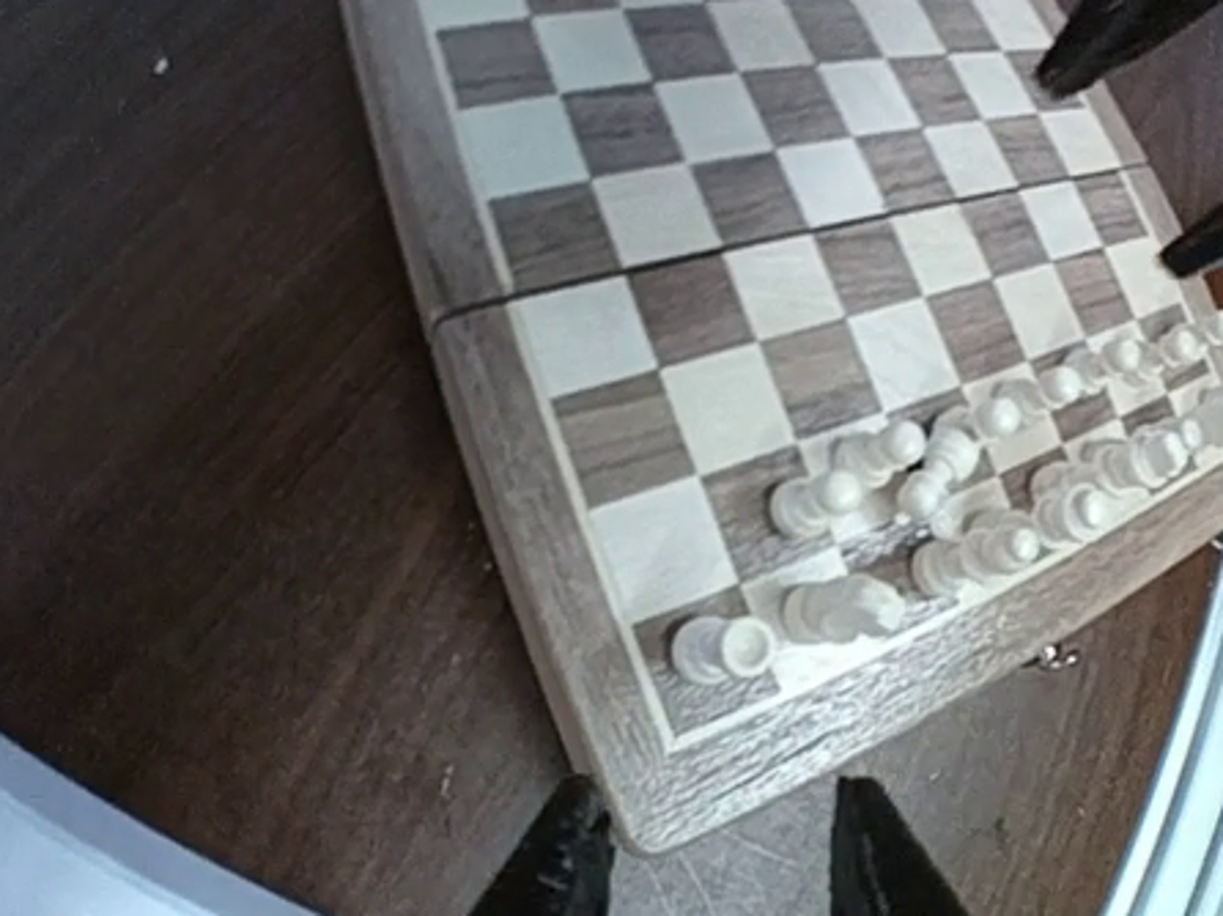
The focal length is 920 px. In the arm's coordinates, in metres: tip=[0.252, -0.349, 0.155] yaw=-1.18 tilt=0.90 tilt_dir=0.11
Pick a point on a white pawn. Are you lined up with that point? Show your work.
White pawn: pixel (708, 648)
Going straight down, the gripper lands at: (535, 765)
Offset right in the picture ≈ 0.034 m
Offset up in the picture ≈ 0.029 m
Picture right, in the arm's axes = (cos(yaw), sin(yaw)) = (cos(-1.18), sin(-1.18)) = (0.381, -0.925)
Picture up, in the arm's axes = (-sin(yaw), cos(yaw)) = (0.925, 0.381)
Move = offset right * picture right + offset up * picture up = 0.034 * (0.381, -0.925) + 0.029 * (0.925, 0.381) = (0.040, -0.020) m
Target = tip + move = (0.252, -0.349) + (0.040, -0.020) = (0.292, -0.369) m
Length of the move = sqrt(0.040^2 + (-0.020)^2) = 0.045 m
Lined up (within 0.02 m)? 0.045 >= 0.02, so no
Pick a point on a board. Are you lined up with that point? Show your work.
Board: pixel (747, 201)
Going straight down, the gripper lands at: (535, 765)
Offset right in the picture ≈ 0.048 m
Offset up in the picture ≈ 0.159 m
Picture right, in the arm's axes = (cos(yaw), sin(yaw)) = (cos(-1.18), sin(-1.18)) = (0.381, -0.925)
Picture up, in the arm's axes = (-sin(yaw), cos(yaw)) = (0.925, 0.381)
Move = offset right * picture right + offset up * picture up = 0.048 * (0.381, -0.925) + 0.159 * (0.925, 0.381) = (0.165, 0.016) m
Target = tip + move = (0.252, -0.349) + (0.165, 0.016) = (0.417, -0.333) m
Length of the move = sqrt(0.165^2 + 0.016^2) = 0.166 m
Lined up (within 0.02 m)? 0.166 >= 0.02, so no
